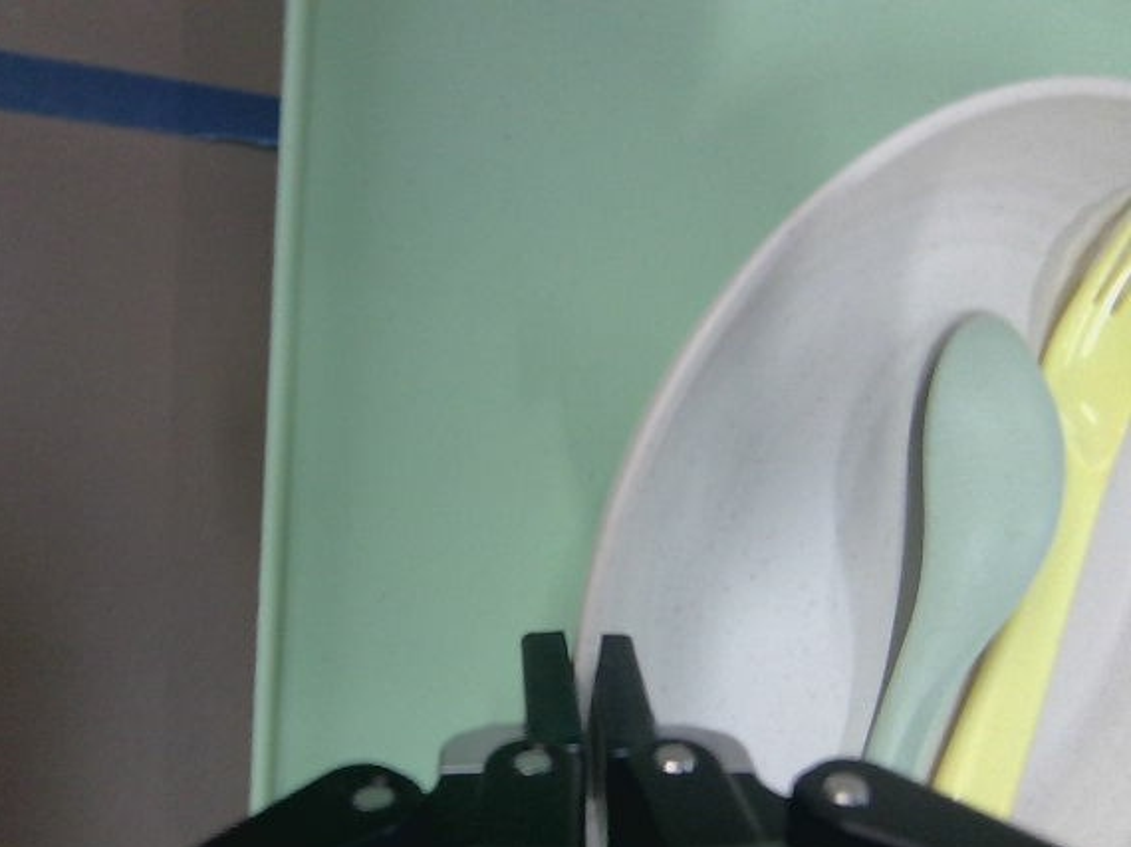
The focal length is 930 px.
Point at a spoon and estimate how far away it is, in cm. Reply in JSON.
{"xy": [993, 431], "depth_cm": 17.1}
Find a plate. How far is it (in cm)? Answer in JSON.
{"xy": [758, 546], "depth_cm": 17.3}
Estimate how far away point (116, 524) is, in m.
0.176
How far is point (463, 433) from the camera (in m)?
0.170
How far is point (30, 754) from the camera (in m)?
0.184
